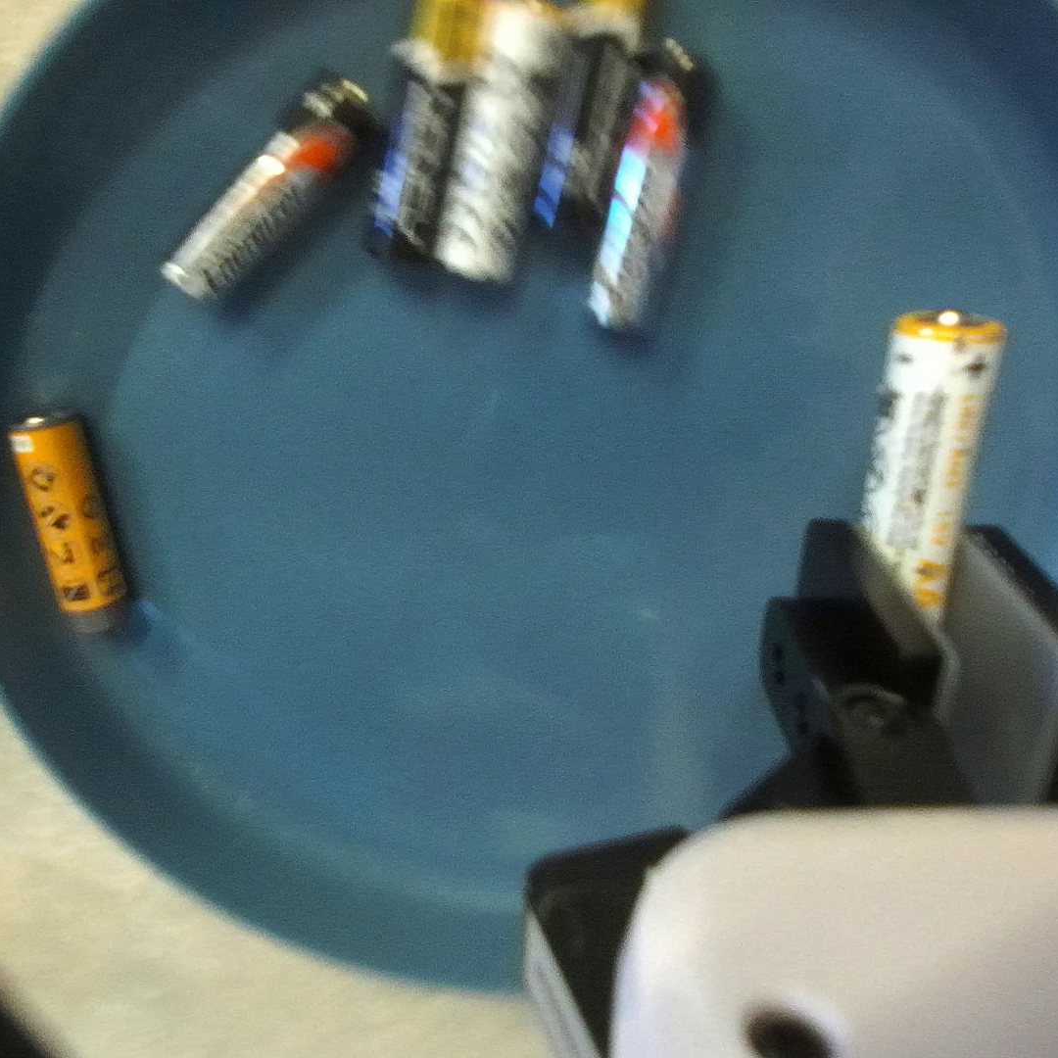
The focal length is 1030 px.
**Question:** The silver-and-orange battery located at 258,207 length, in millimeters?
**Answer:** 50 mm.

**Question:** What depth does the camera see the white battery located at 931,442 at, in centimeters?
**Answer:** 13.5 cm.

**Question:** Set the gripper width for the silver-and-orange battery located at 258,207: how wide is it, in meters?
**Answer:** 0.014 m.

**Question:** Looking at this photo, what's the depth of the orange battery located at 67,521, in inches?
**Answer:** 8.6 in.

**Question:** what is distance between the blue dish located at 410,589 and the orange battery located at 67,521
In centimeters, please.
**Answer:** 7.6 cm.

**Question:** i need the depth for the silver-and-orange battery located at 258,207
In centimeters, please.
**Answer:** 19.4 cm.

